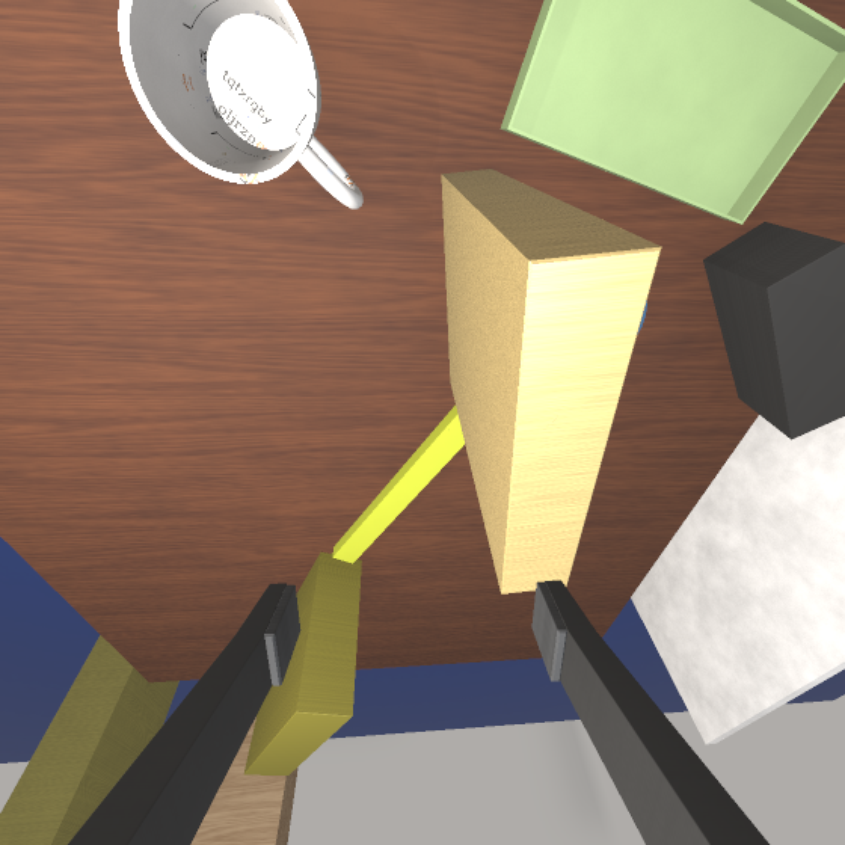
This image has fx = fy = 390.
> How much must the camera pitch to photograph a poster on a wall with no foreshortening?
~52°.
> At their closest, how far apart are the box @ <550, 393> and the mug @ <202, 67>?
~0.055 metres.
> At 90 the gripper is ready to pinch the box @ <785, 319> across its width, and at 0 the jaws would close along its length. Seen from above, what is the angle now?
~53°.
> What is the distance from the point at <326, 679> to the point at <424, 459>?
~0.264 metres.
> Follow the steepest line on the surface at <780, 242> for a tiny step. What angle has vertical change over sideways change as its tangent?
~90°.
